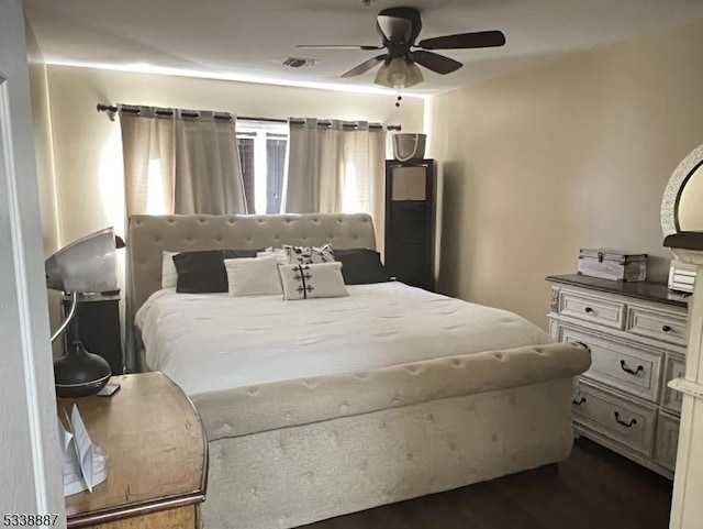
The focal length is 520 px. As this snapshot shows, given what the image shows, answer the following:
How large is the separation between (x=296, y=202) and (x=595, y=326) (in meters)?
2.76

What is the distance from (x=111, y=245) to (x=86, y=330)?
2662 millimetres

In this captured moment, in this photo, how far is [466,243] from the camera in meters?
4.77

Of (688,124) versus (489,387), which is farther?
(688,124)

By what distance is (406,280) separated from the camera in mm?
4820

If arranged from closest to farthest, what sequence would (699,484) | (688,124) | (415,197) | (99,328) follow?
(699,484)
(688,124)
(99,328)
(415,197)

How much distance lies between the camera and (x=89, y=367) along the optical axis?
1425 mm

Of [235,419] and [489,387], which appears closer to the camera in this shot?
[235,419]

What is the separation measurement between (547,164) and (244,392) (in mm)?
2854

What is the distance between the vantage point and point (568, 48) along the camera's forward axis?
3.41m

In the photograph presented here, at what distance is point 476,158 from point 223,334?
9.80 ft

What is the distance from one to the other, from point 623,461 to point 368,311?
5.31ft

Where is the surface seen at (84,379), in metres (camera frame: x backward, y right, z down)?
(-1.40, -0.72, 0.31)

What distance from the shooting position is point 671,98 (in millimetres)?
2969

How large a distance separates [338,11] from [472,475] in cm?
240

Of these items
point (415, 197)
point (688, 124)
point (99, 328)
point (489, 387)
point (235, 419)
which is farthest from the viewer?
point (415, 197)

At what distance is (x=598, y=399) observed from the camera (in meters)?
3.00

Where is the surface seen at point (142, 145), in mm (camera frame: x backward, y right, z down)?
(-4141, -1660, -941)

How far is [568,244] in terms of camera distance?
369 centimetres

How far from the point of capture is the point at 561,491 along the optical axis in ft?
8.40

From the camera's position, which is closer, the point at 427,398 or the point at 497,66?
the point at 427,398

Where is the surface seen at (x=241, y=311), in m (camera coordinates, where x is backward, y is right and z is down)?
(-3.08, -0.65, 0.28)

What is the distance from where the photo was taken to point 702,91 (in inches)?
110
